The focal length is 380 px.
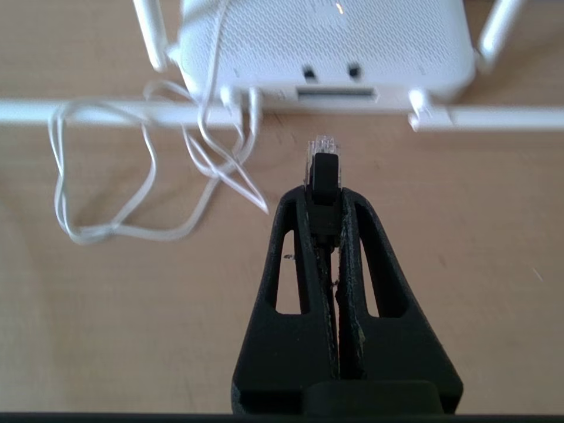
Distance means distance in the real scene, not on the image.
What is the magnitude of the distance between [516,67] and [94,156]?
0.33 metres

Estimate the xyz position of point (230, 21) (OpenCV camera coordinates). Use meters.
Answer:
(-0.036, -0.135, 0.271)

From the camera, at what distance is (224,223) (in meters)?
0.26

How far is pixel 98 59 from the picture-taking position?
1.027 ft

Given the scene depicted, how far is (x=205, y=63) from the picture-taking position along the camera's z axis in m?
0.26

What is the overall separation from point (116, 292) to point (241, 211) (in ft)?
0.32

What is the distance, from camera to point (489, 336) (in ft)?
0.74

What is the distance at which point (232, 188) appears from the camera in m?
0.27

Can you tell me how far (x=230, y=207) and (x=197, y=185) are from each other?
29 millimetres

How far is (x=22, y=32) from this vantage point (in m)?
0.33

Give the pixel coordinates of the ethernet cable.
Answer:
(322, 170)

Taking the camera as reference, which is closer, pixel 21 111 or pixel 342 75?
pixel 342 75

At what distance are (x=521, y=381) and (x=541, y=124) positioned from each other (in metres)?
0.18

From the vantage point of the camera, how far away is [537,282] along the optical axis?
0.773 ft

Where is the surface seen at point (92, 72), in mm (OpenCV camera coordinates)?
(-153, -112, 309)

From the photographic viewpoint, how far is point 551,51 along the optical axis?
0.981 ft

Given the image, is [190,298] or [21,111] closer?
[190,298]
